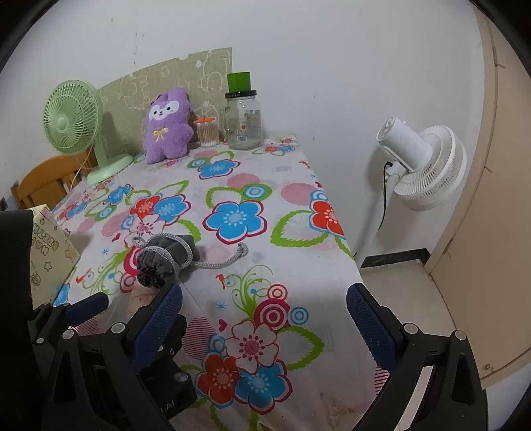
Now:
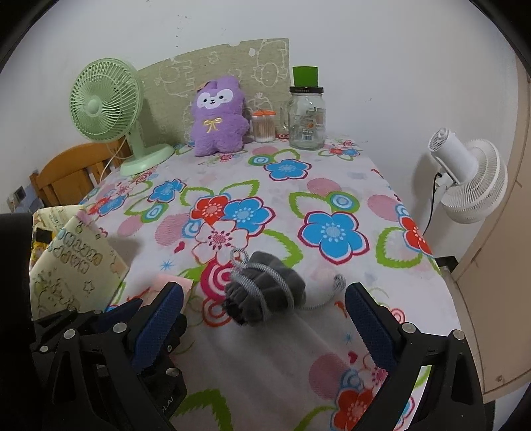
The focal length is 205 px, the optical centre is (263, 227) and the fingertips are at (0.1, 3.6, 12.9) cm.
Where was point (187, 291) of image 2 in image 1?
[113, 268]
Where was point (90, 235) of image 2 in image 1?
[50, 227]
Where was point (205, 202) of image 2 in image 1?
[143, 201]
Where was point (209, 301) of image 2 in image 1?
[126, 274]
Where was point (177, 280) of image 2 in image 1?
[109, 261]
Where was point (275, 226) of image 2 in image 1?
[188, 216]
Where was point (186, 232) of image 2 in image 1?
[123, 225]
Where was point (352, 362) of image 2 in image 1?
[221, 329]
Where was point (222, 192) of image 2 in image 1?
[157, 193]
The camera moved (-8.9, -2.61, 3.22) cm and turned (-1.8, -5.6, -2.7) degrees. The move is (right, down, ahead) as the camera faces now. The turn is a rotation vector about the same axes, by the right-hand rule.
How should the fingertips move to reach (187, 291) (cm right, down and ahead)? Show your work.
In image 1: (113, 268)
Lens distortion: too large to triangulate
Estimated depth ≈ 17.7 cm
Right of the camera ≈ -7.2 cm
Down from the camera ≈ 6.1 cm
From the fingertips = (right, down, depth) - fingertips = (-7.2, 6.1, 17.7) - (0.1, 3.6, 12.9) = (-7.3, 2.5, 4.8) cm
If I closed now, would that point be between the fingertips? no
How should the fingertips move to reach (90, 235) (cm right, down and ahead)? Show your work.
In image 1: (50, 227)
Lens distortion: too large to triangulate
Estimated depth ≈ 14.5 cm
Right of the camera ≈ -16.8 cm
Down from the camera ≈ 0.8 cm
From the fingertips = (right, down, depth) - fingertips = (-16.8, 0.8, 14.5) - (0.1, 3.6, 12.9) = (-16.9, -2.8, 1.6) cm
If I closed now, would that point be between the fingertips? no
